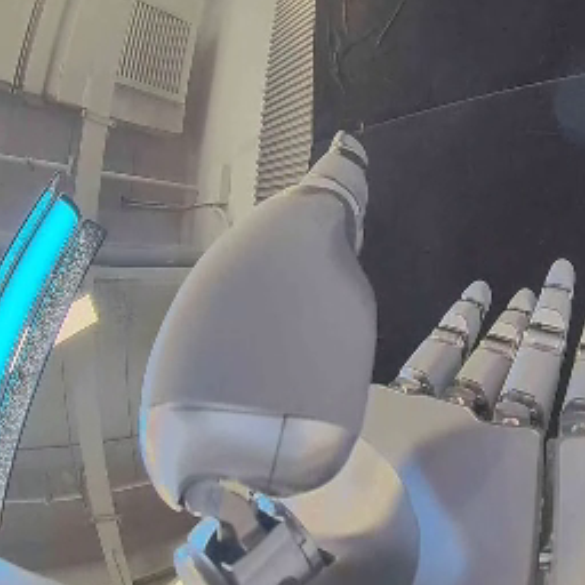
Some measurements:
Query: Which has the larger distance to the camera, the surface at (147, 291) or the surface at (291, 149)?
Result: the surface at (147, 291)
Query: What's the z-distance of the surface at (499, 113) from the camera?
Result: about 1.8 ft
Query: Depth to the surface at (435, 254), please.
Result: about 2.4 ft
Query: Along the viewing direction, how far away is the surface at (215, 17)?
Result: about 6.0 ft
Query: Depth reading at the surface at (199, 190)?
Result: about 7.0 ft
Query: I'd like the distance from the camera to the surface at (476, 3).
Result: about 1.7 ft
